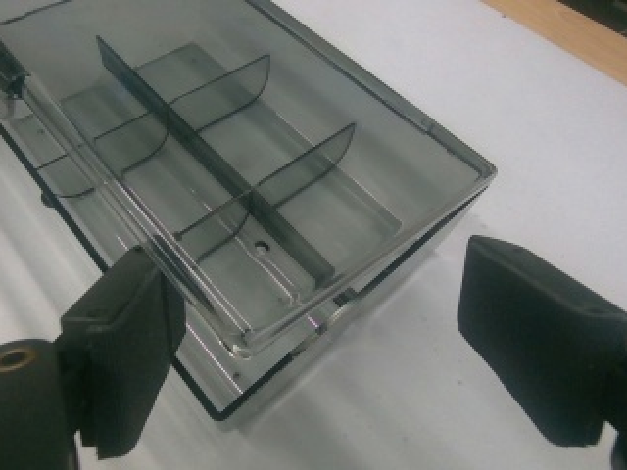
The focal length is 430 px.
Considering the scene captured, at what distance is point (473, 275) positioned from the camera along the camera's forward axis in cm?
9.2

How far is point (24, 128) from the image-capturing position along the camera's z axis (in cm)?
19.2

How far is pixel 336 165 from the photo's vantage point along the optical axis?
20.7 centimetres

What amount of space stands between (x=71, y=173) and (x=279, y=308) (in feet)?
0.366

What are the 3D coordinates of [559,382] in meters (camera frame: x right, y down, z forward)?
(0.041, 0.025, 0.074)

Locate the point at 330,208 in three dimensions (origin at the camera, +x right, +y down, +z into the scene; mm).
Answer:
(7, -12, 196)

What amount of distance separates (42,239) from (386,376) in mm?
147

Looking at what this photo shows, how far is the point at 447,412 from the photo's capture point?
157 millimetres

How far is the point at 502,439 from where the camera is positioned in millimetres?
155

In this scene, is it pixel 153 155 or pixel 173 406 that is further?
pixel 153 155

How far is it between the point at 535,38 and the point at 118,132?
0.910 feet

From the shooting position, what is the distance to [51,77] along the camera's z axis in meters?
0.192

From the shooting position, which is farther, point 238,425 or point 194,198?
point 194,198

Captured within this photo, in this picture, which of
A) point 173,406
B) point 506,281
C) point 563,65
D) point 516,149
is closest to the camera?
point 506,281

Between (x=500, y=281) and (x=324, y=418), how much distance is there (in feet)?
0.297

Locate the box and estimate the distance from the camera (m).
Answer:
(236, 177), 0.174 m

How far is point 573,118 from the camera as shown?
0.258 m

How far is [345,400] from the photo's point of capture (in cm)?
15.3
